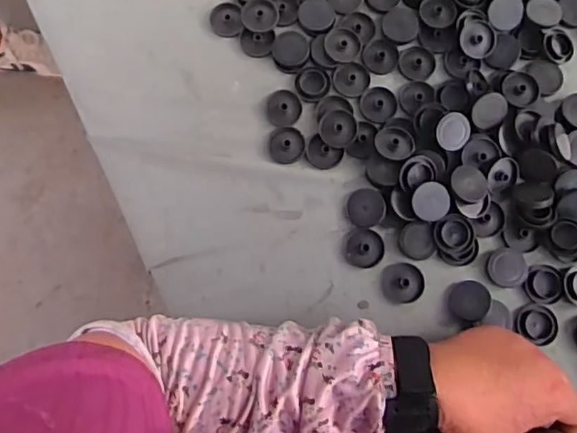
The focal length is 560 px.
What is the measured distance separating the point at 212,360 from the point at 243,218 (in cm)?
13.2

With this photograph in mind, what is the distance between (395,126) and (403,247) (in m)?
0.105

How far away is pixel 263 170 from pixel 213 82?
0.311 feet

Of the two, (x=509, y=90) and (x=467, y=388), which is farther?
(x=509, y=90)

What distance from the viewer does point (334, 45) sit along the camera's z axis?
0.494 metres

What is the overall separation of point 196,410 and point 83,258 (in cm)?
85.5

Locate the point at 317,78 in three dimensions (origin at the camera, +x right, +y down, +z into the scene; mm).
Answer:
(26, -124, 495)

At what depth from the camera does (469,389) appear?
1.240ft

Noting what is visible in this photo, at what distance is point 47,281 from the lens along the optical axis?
1.146m

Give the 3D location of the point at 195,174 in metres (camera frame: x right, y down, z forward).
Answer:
(-0.080, -0.036, 0.487)

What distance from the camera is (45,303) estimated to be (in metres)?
1.135

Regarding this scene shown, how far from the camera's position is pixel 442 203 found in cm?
46.1

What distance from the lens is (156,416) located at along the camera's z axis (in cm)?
32.9

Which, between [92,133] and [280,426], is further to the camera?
[92,133]

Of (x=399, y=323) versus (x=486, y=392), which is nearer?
(x=486, y=392)

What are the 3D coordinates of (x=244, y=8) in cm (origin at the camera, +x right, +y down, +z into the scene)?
(-4.0, -19.0, 50.3)

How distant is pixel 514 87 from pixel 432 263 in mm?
173

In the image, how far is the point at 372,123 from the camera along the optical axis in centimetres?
48.9

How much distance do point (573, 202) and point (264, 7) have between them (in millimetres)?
323

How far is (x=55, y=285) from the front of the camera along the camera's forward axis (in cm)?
114.6

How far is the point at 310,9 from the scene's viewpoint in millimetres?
502
